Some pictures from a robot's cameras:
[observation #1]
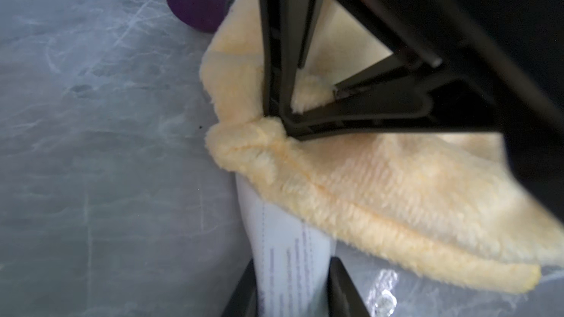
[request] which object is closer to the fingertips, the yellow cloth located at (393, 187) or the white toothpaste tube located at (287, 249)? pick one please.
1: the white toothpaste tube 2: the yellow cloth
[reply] 1
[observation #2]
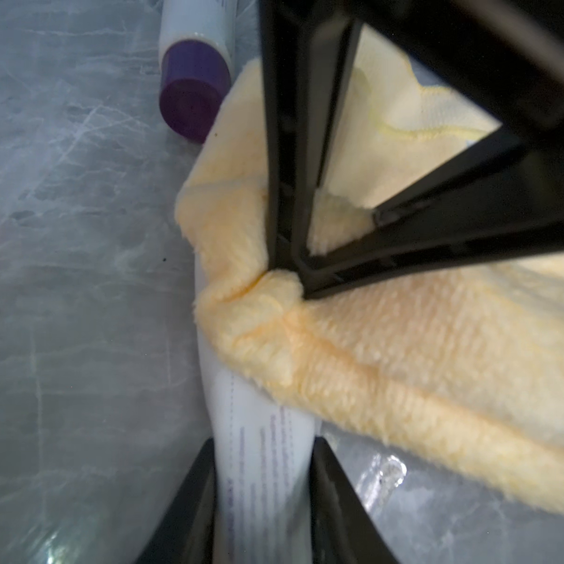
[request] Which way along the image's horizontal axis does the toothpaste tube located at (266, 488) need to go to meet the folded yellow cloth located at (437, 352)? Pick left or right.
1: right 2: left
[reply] 1
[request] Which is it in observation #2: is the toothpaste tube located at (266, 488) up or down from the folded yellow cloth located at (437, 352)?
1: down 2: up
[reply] 1
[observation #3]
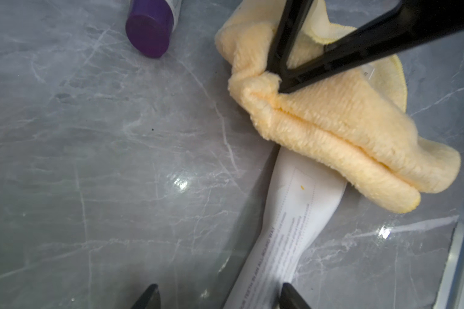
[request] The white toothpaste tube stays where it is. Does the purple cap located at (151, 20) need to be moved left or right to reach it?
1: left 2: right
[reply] 2
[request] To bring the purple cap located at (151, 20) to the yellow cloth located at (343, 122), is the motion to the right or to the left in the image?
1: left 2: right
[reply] 2
